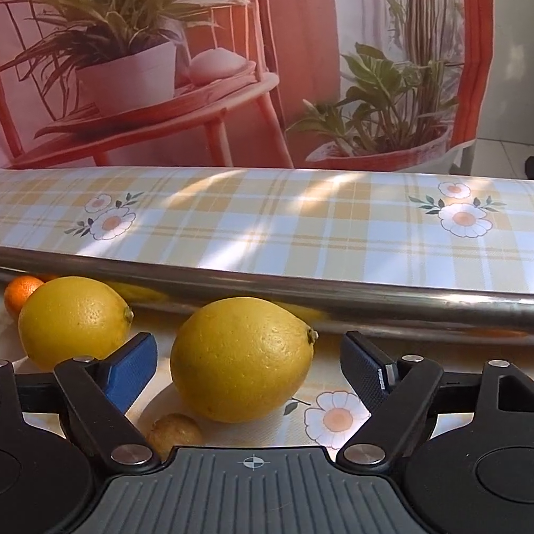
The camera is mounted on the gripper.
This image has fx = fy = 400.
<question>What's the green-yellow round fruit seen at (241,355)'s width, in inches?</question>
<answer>2.2 in</answer>
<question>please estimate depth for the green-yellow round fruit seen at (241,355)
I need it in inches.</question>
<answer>5.9 in</answer>
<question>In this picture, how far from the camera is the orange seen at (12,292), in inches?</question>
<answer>8.5 in</answer>
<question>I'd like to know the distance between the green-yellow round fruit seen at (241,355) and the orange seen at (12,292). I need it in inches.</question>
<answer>6.3 in</answer>
